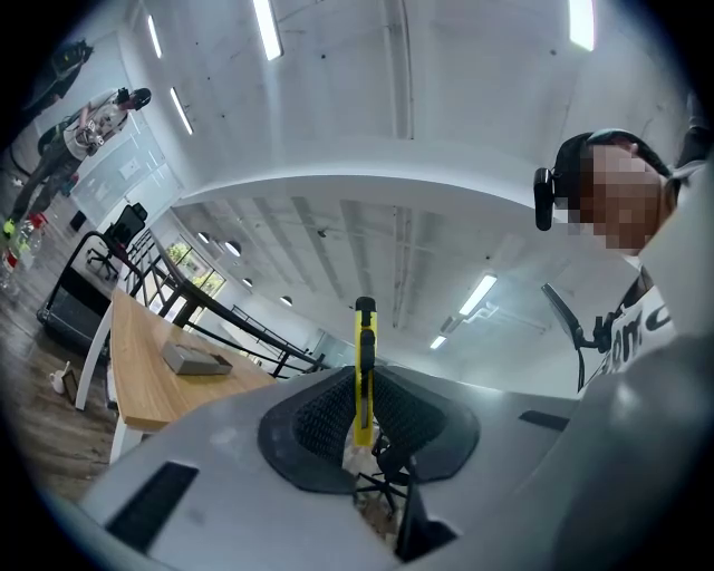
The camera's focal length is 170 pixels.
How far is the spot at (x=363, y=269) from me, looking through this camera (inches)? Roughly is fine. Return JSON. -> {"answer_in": 185}
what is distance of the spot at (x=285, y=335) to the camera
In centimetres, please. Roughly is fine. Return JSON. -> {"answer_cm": 714}
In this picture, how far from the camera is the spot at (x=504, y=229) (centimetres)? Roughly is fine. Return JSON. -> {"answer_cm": 87}
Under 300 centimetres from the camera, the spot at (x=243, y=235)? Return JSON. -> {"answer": false}
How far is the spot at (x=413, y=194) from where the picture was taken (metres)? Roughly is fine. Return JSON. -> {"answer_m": 1.02}
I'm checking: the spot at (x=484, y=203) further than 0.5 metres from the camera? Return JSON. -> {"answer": true}
